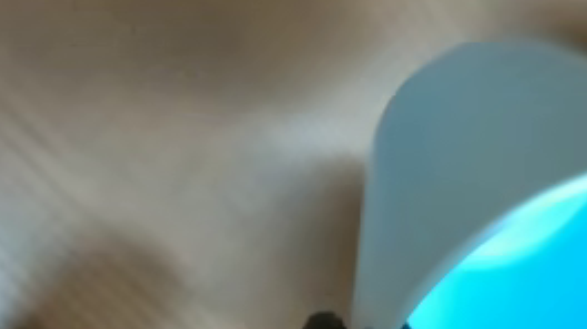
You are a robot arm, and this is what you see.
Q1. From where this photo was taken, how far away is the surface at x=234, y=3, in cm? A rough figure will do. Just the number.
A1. 30

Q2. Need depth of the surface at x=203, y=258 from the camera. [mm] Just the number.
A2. 325

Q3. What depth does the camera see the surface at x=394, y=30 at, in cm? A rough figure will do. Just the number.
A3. 31

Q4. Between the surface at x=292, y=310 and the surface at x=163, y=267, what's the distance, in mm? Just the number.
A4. 60

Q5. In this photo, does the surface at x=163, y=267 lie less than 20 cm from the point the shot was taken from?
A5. nope

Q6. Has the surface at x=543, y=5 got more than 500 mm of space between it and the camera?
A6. nope

